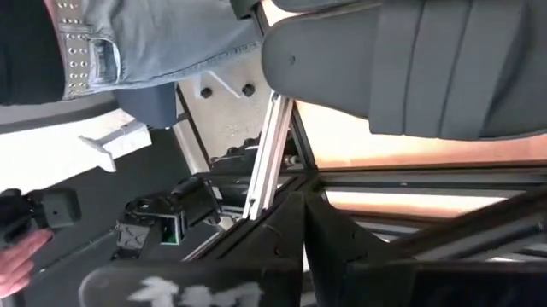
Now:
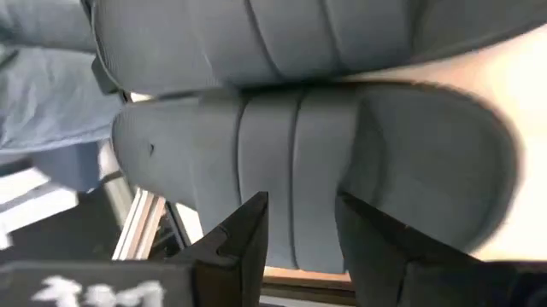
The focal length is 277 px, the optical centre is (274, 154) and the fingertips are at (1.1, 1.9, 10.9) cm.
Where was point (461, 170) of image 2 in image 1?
out of view
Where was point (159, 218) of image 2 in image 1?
[287, 124]
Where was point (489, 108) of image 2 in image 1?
out of view
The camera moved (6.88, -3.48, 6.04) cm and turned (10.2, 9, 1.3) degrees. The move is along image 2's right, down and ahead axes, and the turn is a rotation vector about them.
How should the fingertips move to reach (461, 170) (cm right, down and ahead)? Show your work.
In image 1: out of view, so can't triangulate
Depth by eye ≈ 11.3 cm
Right of the camera = (x - centre x) × depth / focal length = (461 - 274) × 11.3 / 277 = 7.6 cm
Down from the camera = (y - centre y) × depth / focal length = (170 - 154) × 11.3 / 277 = 0.7 cm
Offset = (right, down, depth) - fingertips = (7.6, 0.7, 11.3) - (1.1, 1.9, 10.9) = (6.5, -1.2, 0.4) cm
If I closed now, would that point be between the fingertips? no
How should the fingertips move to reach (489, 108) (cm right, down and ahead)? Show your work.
In image 1: out of view, so can't triangulate
Depth by eye ≈ 11.0 cm
Right of the camera = (x - centre x) × depth / focal length = (489 - 274) × 11.0 / 277 = 8.5 cm
Down from the camera = (y - centre y) × depth / focal length = (108 - 154) × 11.0 / 277 = -1.8 cm
Offset = (right, down, depth) - fingertips = (8.5, -1.8, 11.0) - (1.1, 1.9, 10.9) = (7.4, -3.7, 0.1) cm
If I closed now, would that point be between the fingertips? no
